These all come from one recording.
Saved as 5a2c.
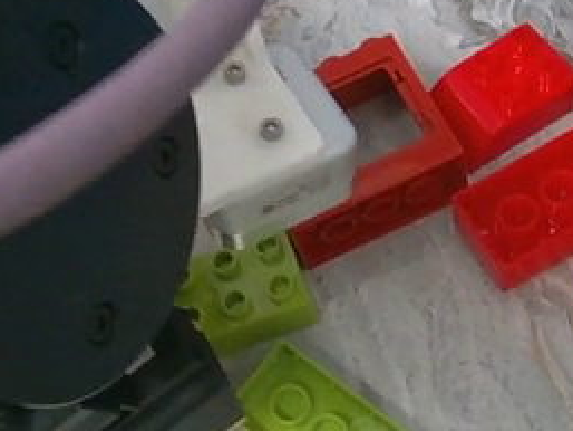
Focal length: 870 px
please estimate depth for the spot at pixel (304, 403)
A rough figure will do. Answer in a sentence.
Along the camera's viewing axis, the spot at pixel (304, 403) is 287 mm out.
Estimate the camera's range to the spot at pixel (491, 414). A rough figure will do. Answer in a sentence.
The spot at pixel (491, 414) sits 279 mm from the camera.
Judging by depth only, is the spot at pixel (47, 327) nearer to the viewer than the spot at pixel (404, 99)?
yes
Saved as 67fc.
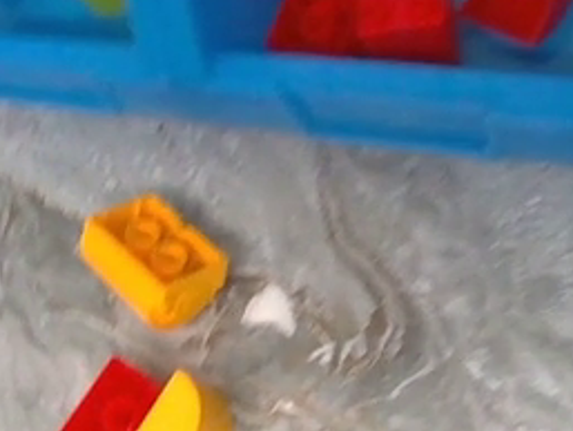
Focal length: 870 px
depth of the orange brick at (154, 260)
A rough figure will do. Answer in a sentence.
The z-distance from the camera to the orange brick at (154, 260) is 318 mm.
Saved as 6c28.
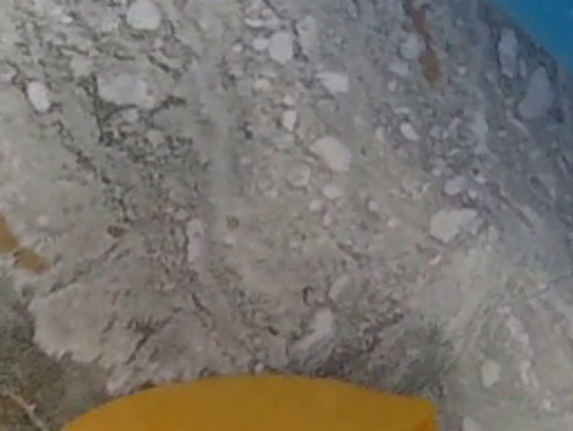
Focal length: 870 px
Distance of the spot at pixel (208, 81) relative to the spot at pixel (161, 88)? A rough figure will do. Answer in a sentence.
In the real scene, the spot at pixel (161, 88) and the spot at pixel (208, 81) are separated by 5 mm, point to point.
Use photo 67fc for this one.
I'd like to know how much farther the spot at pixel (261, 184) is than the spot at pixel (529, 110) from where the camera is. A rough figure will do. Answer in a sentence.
Relative to the spot at pixel (529, 110), the spot at pixel (261, 184) is further back by 85 mm.
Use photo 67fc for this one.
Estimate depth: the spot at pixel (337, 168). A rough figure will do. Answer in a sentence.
The camera sees the spot at pixel (337, 168) at a depth of 340 mm.
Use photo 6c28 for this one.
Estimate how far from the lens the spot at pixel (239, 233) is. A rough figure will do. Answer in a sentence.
The estimated depth of the spot at pixel (239, 233) from the camera is 94 mm.
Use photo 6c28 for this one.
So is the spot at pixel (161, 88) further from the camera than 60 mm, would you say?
yes
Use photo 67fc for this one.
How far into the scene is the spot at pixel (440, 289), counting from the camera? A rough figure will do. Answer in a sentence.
The z-distance from the camera to the spot at pixel (440, 289) is 309 mm.
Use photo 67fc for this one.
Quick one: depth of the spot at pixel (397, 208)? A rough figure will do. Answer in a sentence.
The spot at pixel (397, 208) is at a depth of 326 mm.
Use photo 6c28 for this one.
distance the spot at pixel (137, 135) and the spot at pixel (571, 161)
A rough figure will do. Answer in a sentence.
Taking depth into account, the spot at pixel (137, 135) and the spot at pixel (571, 161) are 49 mm apart.
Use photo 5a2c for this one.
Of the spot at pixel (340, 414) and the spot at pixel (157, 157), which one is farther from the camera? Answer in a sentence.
Comparing how far the spot at pixel (157, 157) and the spot at pixel (340, 414) are from the camera, the farther is the spot at pixel (340, 414).
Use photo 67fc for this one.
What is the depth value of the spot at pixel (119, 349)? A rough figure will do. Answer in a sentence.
Along the camera's viewing axis, the spot at pixel (119, 349) is 341 mm out.
